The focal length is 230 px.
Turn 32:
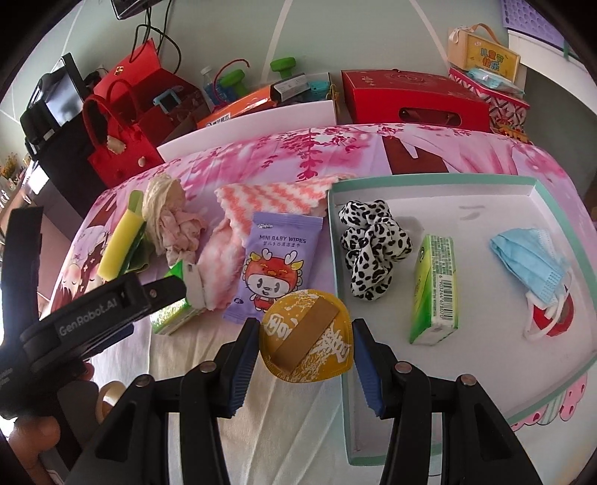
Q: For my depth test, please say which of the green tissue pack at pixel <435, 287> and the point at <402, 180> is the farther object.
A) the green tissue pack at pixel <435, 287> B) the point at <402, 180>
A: B)
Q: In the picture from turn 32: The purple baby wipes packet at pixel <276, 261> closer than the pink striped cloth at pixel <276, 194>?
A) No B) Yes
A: B)
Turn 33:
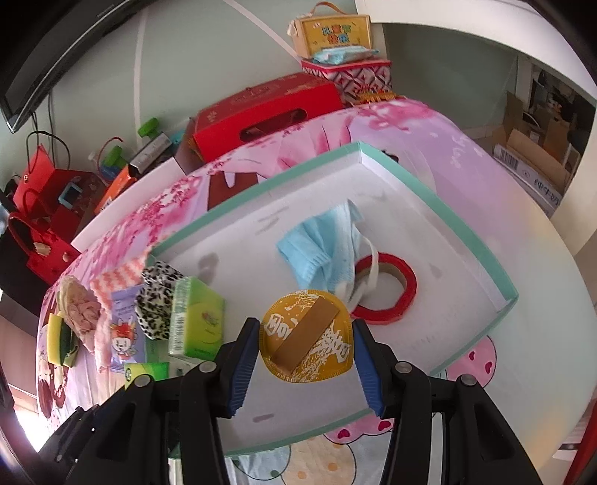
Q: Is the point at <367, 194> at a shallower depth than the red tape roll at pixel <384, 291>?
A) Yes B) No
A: B)
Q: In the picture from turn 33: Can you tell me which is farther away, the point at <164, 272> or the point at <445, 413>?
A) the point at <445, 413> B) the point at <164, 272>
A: B)
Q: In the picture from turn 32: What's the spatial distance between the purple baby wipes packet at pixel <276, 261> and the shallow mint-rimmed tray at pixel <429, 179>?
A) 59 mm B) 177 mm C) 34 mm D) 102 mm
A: B)
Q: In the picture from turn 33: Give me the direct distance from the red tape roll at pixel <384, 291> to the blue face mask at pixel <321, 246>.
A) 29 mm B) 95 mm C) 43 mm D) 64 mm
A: D)
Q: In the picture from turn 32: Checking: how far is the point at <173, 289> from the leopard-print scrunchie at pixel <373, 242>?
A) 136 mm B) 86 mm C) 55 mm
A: A)
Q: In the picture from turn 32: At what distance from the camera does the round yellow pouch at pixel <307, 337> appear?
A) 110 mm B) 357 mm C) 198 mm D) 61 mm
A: A)
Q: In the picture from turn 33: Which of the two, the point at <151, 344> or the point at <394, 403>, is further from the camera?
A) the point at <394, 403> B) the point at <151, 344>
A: B)
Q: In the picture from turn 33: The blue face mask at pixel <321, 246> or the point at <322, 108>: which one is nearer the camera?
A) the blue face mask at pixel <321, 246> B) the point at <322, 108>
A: A)
